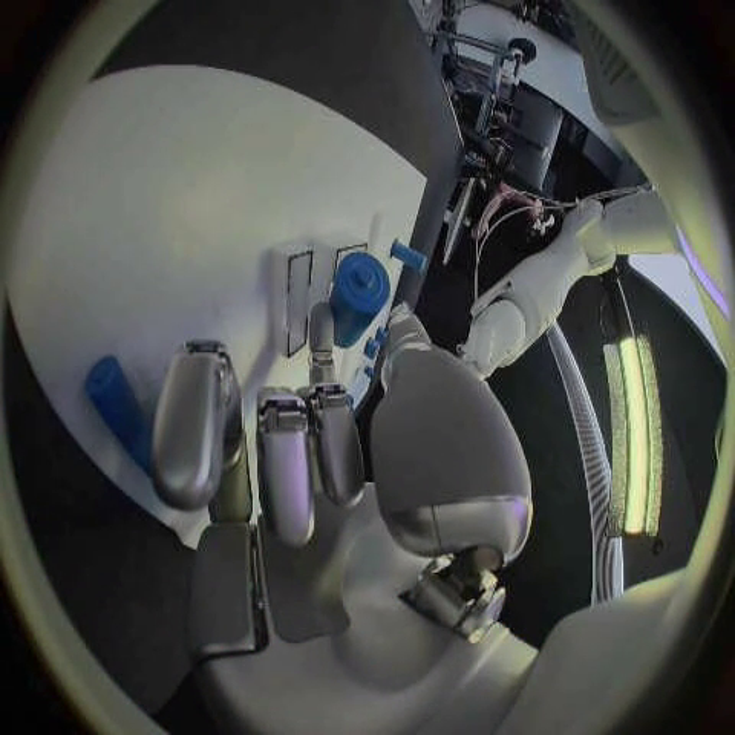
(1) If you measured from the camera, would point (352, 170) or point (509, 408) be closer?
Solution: Point (352, 170).
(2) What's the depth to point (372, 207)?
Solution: 16.6 centimeters.
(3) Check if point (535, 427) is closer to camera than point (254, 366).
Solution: No.
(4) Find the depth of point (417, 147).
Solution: 18.6 centimeters.
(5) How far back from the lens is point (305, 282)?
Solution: 11.5 centimeters.
